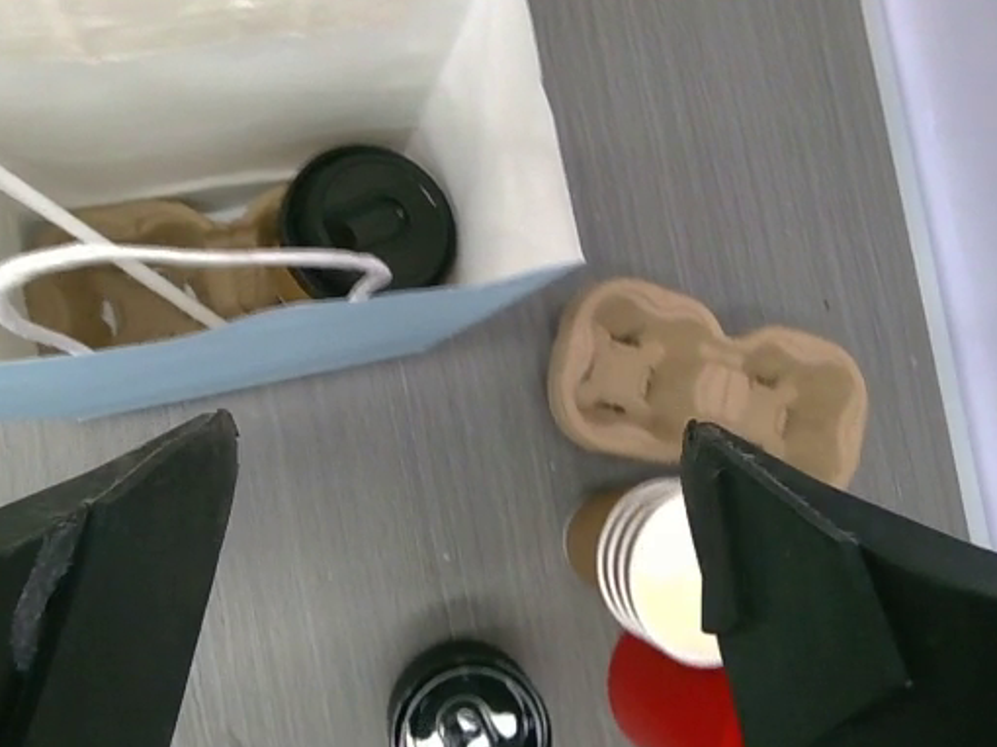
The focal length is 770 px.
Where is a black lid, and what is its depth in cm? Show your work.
Position in the image: (360, 198)
Edge pixels: (293, 181), (455, 245)
Size in pixels = √((455 - 293)² + (245 - 181)²) = 174 px
Physical size ≈ 8.3 cm
Distance from the camera = focal length · physical size / size in pixels = 770 · 8.3 / 174 = 36.7 cm
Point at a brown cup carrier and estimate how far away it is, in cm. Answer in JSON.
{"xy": [648, 364], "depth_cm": 50.8}
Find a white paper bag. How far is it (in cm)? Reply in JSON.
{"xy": [186, 67], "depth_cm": 28.1}
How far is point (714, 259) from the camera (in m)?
0.557
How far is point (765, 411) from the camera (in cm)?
53.0
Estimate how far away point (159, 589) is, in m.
0.112
